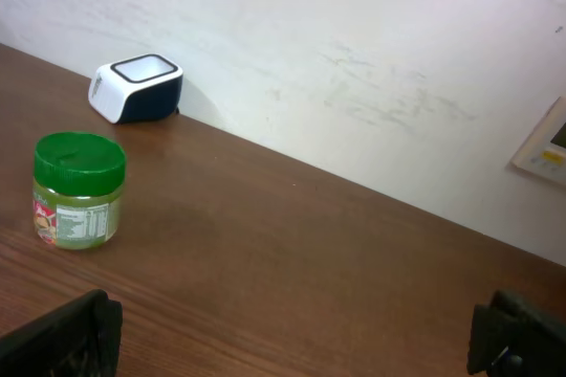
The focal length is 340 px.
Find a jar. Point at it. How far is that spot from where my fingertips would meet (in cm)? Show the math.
Where the fingertips would meet: at (278, 312), depth ≈ 9.5 cm
Jar: at (80, 158), depth ≈ 26.7 cm
Ahead = object depth − fingertip depth = 26.7 − 9.5 = 17.2 cm
Right of the fingertips ≈ -15.7 cm
Down from the fingertips ≈ -5.8 cm
Total distance = √(ahead² + right² + down²) = √(17.2² + (-15.7)² + (-5.8)²) = 24.0 cm
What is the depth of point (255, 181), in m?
0.510
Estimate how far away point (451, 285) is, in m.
0.461
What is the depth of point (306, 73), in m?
0.572
